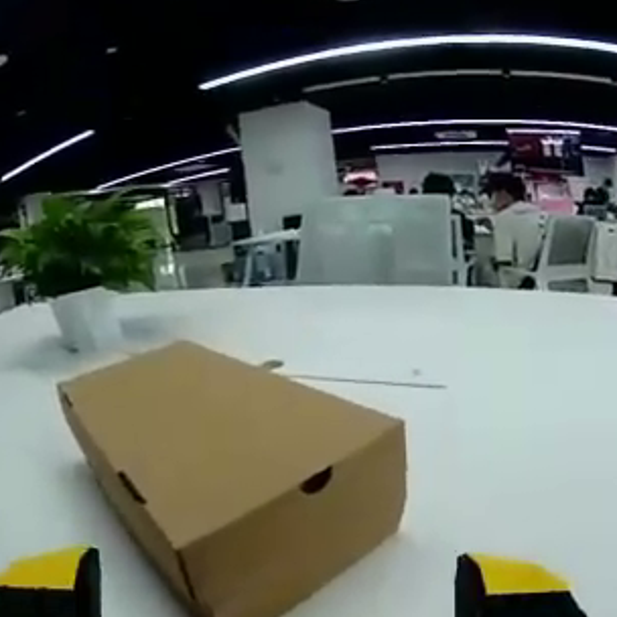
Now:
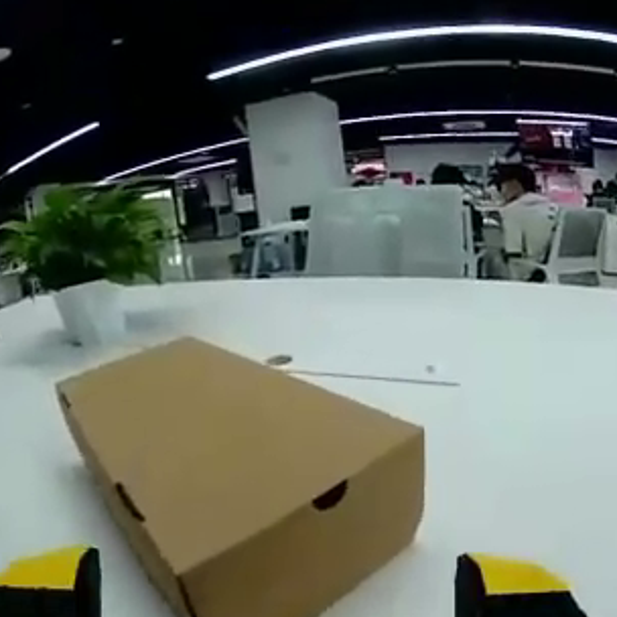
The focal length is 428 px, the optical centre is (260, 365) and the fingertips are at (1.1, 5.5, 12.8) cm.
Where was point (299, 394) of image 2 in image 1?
[291, 395]
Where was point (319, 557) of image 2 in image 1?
[307, 538]
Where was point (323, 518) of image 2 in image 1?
[310, 501]
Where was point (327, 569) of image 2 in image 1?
[315, 551]
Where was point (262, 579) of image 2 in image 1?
[255, 557]
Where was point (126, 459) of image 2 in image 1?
[128, 451]
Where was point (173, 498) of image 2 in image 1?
[173, 484]
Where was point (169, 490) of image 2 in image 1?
[169, 478]
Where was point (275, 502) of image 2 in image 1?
[265, 486]
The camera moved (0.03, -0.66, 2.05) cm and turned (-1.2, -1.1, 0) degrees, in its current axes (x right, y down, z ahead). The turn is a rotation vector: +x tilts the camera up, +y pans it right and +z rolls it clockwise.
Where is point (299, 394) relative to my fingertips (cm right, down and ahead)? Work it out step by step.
In image 1: (291, 395)
Lens distortion: small
With the camera's turn undone = (291, 395) rotated by (1.2, 1.1, 0) degrees = (299, 386)
Disparity in y = 386 - 394 = -8 px, too small to triangulate
Depth ≈ 29.4 cm
Right of the camera = (x - centre x) * depth / focal length = (299 - 260) * 29.4 / 428 = 2.7 cm
Down from the camera = (y - centre y) * depth / focal length = (394 - 365) * 29.4 / 428 = 2.0 cm
From the fingertips = (right, down, depth) - fingertips = (2.7, 2.0, 29.4) - (1.1, 5.5, 12.8) = (1.6, -3.5, 16.6) cm
If I closed now, would that point be between the fingertips? no
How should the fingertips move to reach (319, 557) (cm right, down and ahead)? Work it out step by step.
In image 1: (307, 538)
Lens distortion: too large to triangulate
Depth ≈ 19.8 cm
Right of the camera ≈ 3.0 cm
Down from the camera ≈ 9.6 cm
From the fingertips = (right, down, depth) - fingertips = (3.0, 9.6, 19.8) - (1.1, 5.5, 12.8) = (1.9, 4.1, 7.0) cm
If I closed now, would that point be between the fingertips? no
